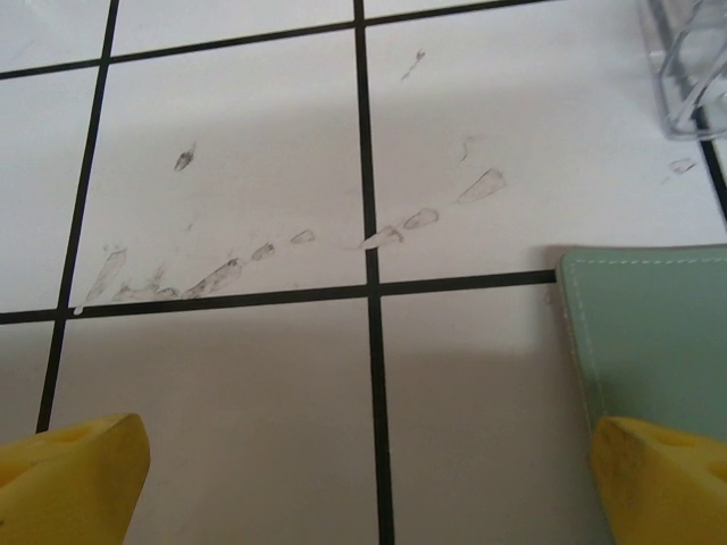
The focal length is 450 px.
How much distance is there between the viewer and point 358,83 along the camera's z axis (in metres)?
0.15

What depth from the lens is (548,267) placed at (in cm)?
12.5

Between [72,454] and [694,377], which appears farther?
[694,377]

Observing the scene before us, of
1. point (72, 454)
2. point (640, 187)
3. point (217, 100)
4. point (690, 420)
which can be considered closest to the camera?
point (72, 454)

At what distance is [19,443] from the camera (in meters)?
0.08

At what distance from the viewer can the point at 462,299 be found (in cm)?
12.6

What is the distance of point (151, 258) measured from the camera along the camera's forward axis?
0.14 metres

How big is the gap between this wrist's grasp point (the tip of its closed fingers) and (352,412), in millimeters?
27

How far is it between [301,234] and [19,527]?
9.4 cm

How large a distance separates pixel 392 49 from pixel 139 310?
121mm

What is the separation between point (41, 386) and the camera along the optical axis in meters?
0.13

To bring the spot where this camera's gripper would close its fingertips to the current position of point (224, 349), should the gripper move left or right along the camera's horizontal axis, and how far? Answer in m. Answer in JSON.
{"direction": "left", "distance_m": 0.041}

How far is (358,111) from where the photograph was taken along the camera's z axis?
0.15 meters

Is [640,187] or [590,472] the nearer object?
[590,472]

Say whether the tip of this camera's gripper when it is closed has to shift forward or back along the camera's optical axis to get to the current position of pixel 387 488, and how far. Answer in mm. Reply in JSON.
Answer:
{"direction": "forward", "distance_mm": 20}

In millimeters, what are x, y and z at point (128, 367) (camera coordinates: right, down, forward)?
(-69, 27, 133)

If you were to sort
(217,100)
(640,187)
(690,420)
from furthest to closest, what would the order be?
(217,100) > (640,187) > (690,420)

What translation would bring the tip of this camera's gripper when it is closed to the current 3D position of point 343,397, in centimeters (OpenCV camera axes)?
(-0.6, -0.1, 2.8)

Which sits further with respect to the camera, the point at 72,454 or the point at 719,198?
the point at 719,198

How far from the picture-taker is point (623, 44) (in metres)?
0.14

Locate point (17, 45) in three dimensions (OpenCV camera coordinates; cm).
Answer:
(-13.9, -9.3, 18.1)

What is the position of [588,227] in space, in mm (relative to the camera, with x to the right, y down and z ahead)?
(65, -13, 127)

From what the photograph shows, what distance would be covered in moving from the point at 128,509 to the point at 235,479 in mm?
33

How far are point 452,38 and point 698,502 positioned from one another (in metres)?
0.15

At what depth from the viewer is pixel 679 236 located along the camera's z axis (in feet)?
0.40

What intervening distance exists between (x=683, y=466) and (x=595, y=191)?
0.274 feet

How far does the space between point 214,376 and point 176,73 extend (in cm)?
11.3
